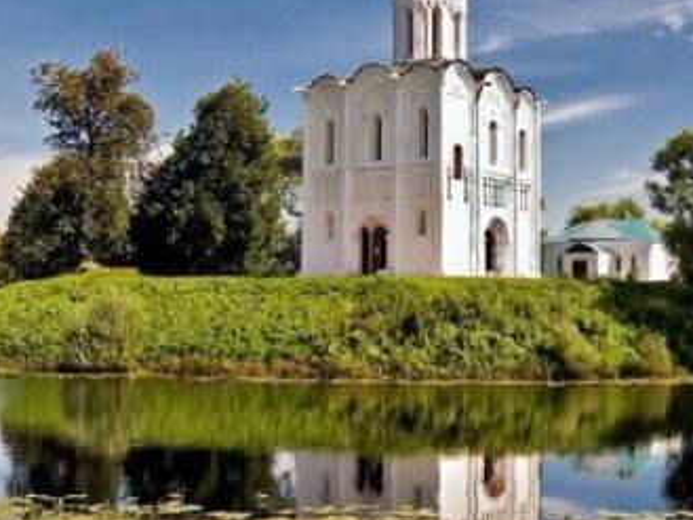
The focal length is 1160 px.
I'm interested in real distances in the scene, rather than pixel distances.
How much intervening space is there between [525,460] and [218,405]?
9.79m

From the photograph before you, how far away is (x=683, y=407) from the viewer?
26083 mm

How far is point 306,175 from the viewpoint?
43820mm

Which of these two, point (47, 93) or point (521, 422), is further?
point (47, 93)

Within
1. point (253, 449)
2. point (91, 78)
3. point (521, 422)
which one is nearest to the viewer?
point (253, 449)

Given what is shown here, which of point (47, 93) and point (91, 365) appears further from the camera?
point (47, 93)

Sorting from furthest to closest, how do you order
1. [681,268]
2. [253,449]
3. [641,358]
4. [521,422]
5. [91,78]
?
[91,78] → [681,268] → [641,358] → [521,422] → [253,449]

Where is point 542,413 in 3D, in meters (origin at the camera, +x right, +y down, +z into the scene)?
(4.19, 3.29, 24.42)

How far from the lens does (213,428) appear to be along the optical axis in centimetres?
2122

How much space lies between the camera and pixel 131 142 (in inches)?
1952

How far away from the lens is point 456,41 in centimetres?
4186

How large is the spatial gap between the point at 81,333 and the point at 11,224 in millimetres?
14689

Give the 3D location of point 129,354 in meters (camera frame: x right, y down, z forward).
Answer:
(-6.32, 2.79, 34.33)

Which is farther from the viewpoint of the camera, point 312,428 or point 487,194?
point 487,194

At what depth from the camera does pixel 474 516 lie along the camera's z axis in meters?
12.9

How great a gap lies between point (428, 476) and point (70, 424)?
8.69 meters

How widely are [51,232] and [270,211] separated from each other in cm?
881

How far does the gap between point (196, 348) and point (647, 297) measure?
14.9 metres

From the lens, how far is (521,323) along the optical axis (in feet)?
113

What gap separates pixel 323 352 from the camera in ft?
110

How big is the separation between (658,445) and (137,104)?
34720 mm

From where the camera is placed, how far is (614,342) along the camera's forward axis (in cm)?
3477

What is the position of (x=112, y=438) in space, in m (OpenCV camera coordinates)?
(-3.90, 3.01, 19.60)
